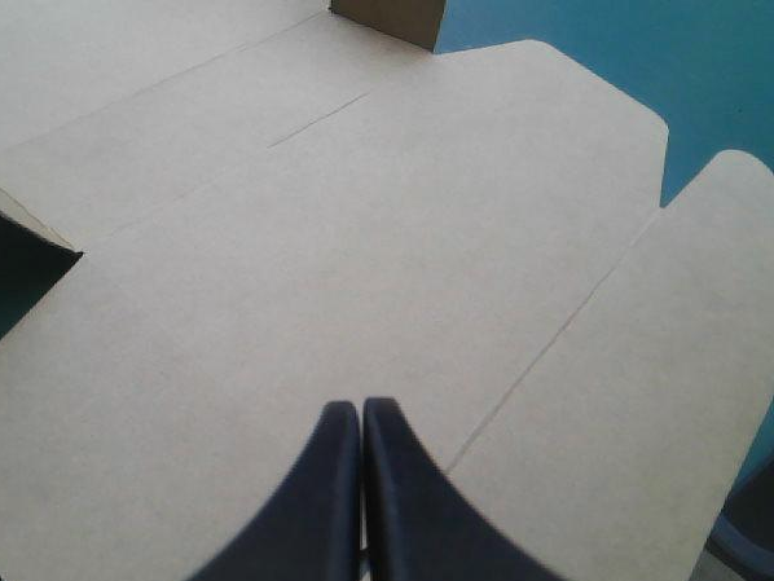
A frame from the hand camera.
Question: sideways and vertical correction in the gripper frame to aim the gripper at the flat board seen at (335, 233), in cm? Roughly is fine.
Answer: left: 1 cm / down: 3 cm

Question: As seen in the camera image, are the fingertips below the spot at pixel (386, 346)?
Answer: yes

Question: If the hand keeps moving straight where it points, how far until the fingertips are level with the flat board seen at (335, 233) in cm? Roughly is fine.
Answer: 23 cm

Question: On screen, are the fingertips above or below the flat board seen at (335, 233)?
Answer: below

